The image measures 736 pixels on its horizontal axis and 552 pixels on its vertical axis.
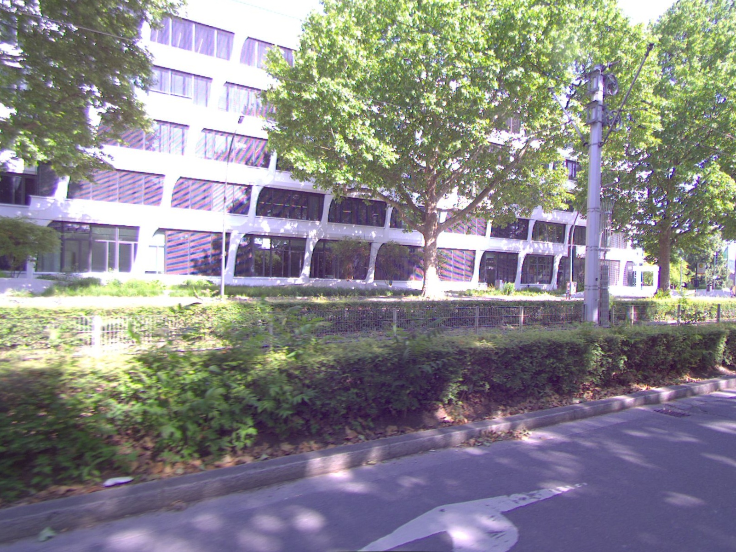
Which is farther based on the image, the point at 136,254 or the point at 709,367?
the point at 136,254

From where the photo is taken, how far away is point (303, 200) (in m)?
36.3

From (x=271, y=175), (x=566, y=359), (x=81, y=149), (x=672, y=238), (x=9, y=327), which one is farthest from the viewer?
(x=672, y=238)

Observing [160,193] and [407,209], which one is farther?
[160,193]

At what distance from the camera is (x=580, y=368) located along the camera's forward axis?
20.2 ft

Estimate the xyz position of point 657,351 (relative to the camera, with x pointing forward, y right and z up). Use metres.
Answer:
(6.97, 4.60, -1.15)

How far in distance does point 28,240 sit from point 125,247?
7.65m

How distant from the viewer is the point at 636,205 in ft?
127

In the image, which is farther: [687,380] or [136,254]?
[136,254]

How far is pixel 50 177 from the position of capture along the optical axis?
95.2 feet

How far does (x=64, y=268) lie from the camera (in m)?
27.0

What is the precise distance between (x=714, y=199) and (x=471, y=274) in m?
20.1

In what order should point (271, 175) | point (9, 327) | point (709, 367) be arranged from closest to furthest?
point (709, 367), point (9, 327), point (271, 175)

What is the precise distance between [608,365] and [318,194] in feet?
107

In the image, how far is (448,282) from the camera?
140 feet

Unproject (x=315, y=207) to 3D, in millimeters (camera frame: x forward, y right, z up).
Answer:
(36900, -4225, 5309)

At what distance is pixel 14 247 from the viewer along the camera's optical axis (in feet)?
74.5

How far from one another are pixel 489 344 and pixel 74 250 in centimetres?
3707

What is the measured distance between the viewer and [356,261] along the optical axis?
33.2 metres

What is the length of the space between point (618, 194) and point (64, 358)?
3858 centimetres

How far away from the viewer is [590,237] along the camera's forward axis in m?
11.7

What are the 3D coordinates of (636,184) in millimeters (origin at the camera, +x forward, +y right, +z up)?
(34935, 21352, 6987)

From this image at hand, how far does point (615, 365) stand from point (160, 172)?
104ft
